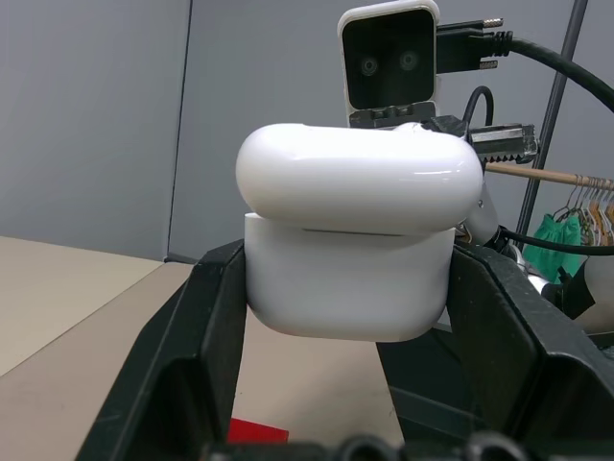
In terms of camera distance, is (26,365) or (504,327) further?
(26,365)

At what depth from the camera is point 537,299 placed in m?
0.067

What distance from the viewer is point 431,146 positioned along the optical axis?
0.074 meters

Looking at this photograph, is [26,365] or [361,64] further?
[26,365]

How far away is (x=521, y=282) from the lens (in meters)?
0.072

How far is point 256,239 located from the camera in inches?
3.47

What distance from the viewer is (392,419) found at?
0.342m

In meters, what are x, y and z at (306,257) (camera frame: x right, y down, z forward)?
(0.000, 0.006, 0.086)

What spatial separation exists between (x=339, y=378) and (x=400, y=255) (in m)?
0.341

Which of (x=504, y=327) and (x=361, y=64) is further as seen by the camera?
(x=361, y=64)

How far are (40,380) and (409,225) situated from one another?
415mm

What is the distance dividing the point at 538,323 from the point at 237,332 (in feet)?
0.196

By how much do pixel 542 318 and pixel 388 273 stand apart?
32 mm

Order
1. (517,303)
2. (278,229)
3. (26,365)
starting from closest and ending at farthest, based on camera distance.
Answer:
(517,303)
(278,229)
(26,365)

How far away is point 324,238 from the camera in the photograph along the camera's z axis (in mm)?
85

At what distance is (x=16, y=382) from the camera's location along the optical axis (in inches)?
13.64

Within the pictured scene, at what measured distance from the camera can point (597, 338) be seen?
10.42 inches

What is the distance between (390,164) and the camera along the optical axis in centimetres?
7.2

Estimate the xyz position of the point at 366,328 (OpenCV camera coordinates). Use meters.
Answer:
(0.014, 0.023, 0.090)

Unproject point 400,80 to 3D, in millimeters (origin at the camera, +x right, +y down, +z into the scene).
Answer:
(43, -71, 176)

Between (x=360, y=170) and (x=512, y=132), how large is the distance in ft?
0.394

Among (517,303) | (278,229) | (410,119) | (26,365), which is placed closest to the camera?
(517,303)

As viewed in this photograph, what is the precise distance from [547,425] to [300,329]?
2.02 inches
